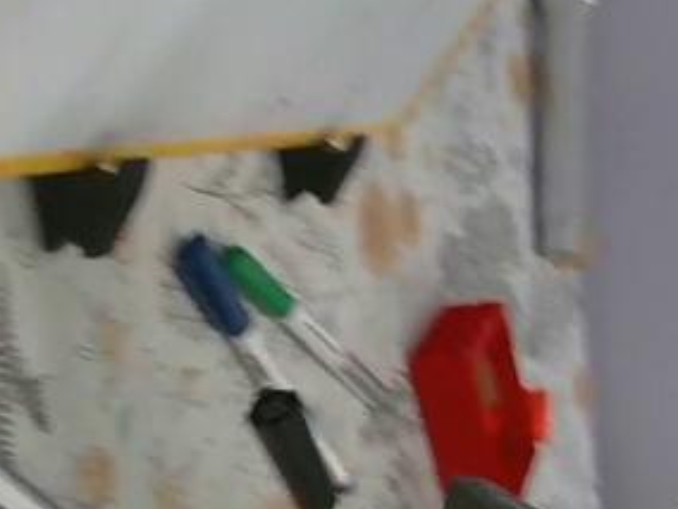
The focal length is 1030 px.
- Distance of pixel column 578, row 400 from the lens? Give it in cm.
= 80
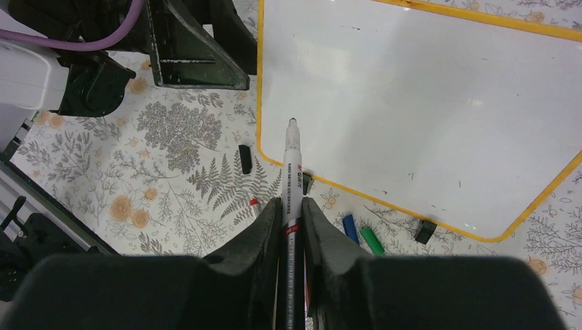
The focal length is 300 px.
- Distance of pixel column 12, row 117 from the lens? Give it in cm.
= 58
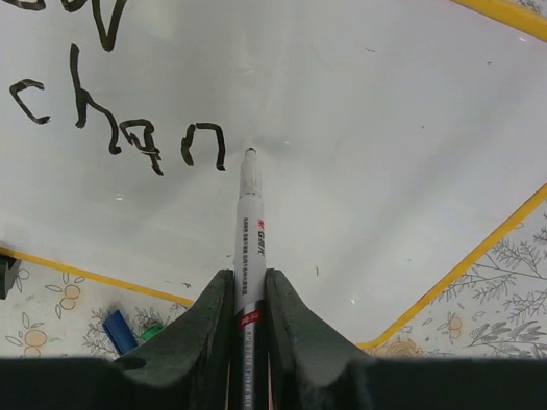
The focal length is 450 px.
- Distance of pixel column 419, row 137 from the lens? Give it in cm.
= 18
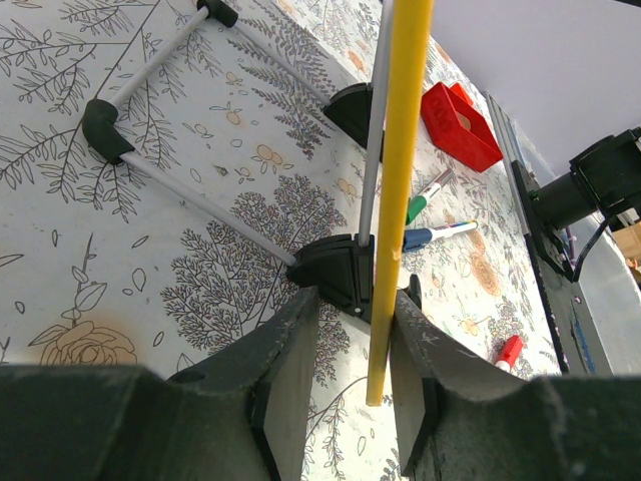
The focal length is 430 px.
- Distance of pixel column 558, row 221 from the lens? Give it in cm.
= 54
